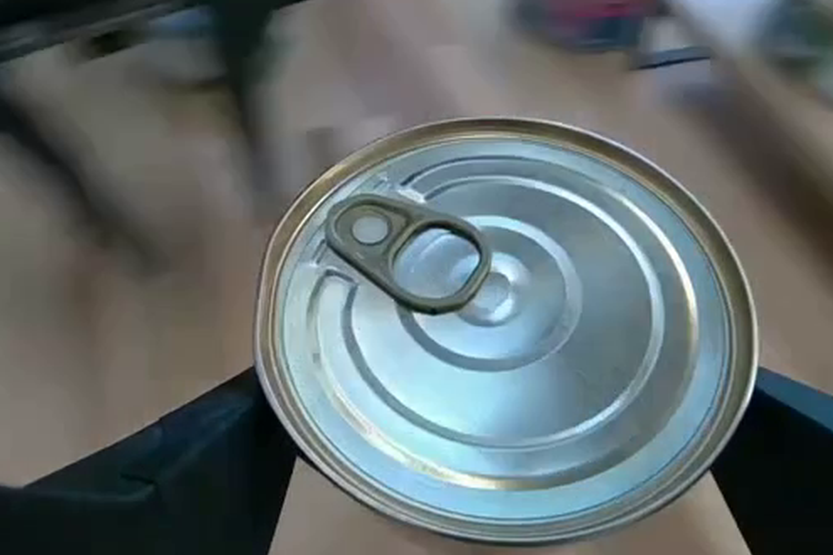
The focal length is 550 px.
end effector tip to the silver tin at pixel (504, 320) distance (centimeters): 2.6
